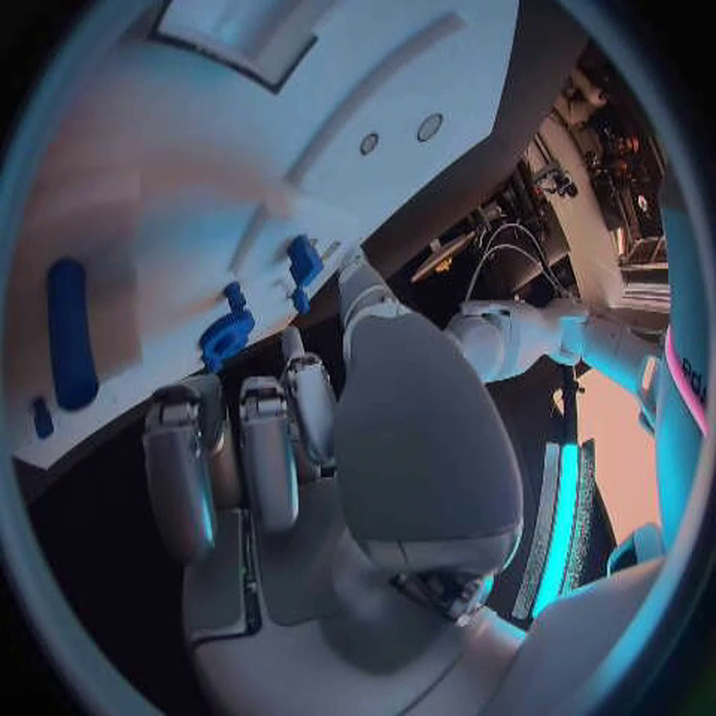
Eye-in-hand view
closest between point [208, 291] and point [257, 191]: point [257, 191]
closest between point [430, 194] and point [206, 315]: point [206, 315]
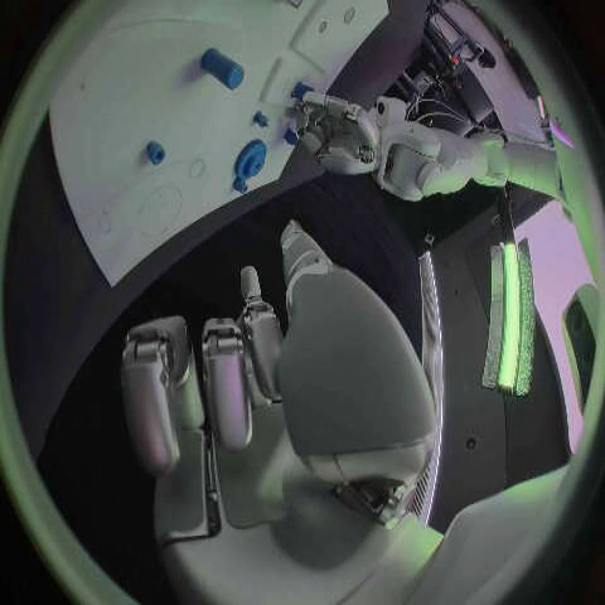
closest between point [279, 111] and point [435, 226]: point [279, 111]
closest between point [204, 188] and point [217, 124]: point [217, 124]
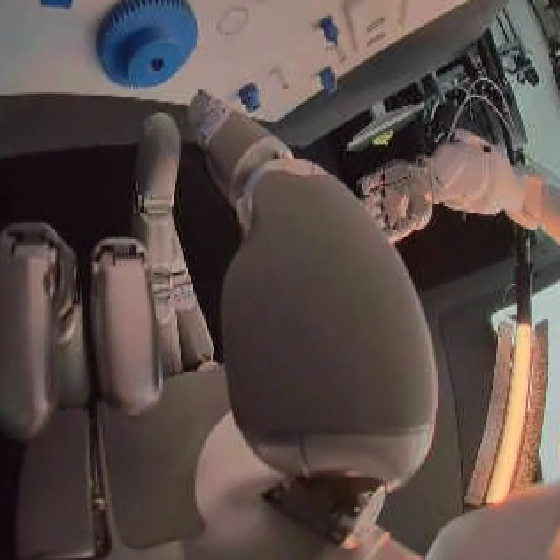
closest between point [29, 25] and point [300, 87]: point [29, 25]
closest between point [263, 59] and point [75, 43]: point [75, 43]
